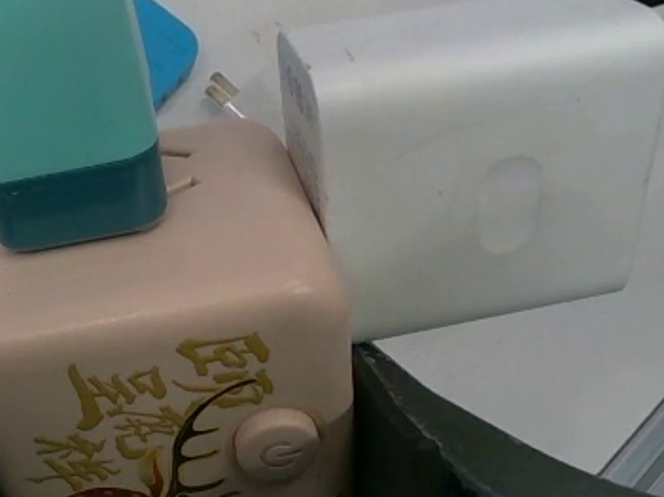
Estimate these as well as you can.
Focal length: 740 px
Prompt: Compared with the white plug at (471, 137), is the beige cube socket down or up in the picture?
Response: Down

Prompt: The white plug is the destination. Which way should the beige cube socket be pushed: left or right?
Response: Right

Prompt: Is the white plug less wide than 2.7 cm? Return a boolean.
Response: False

